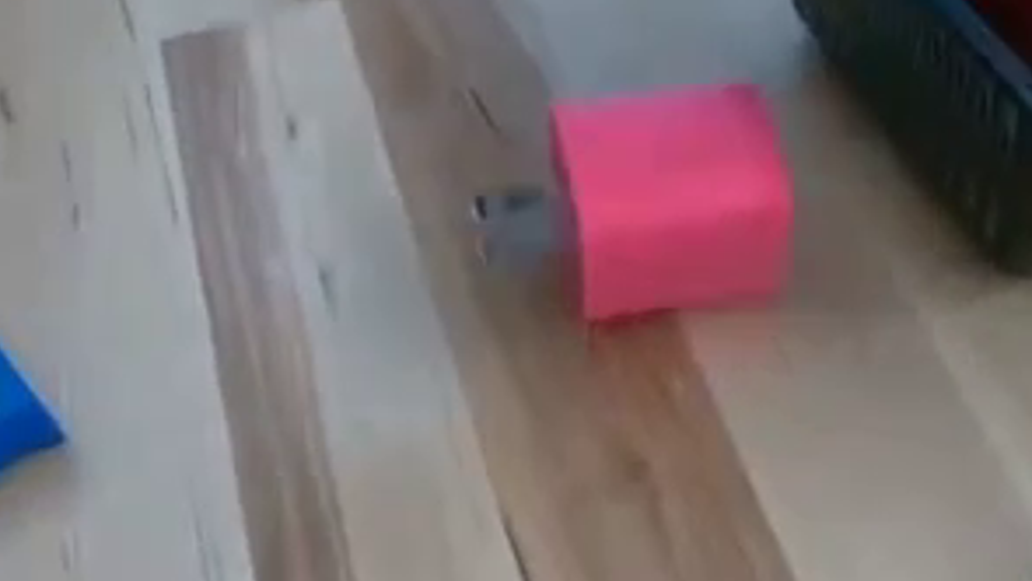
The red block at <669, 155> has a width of 3.8 centimetres.
